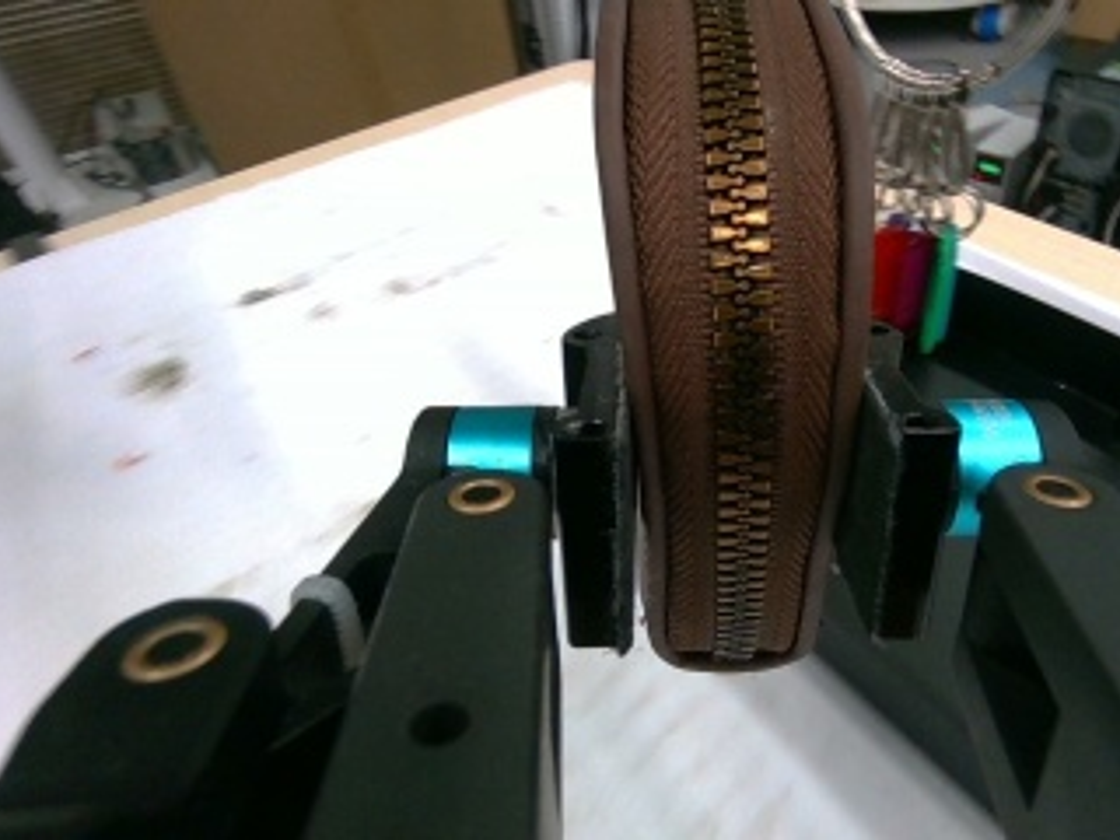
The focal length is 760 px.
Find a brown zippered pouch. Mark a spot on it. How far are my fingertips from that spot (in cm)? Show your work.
Where the fingertips would meet: pixel (724, 463), depth ≈ 11.2 cm
Brown zippered pouch: pixel (733, 148), depth ≈ 8.3 cm
Ahead = object depth − fingertip depth = 8.3 − 11.2 = -2.9 cm
Right of the fingertips ≈ -0.1 cm
Down from the fingertips ≈ -3.6 cm
Straight-line distance = √(ahead² + right² + down²) = √((-2.9)² + (-0.1)² + (-3.6)²) = 4.6 cm
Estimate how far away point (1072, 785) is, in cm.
6.1
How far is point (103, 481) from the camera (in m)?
0.291
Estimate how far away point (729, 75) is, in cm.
8.3
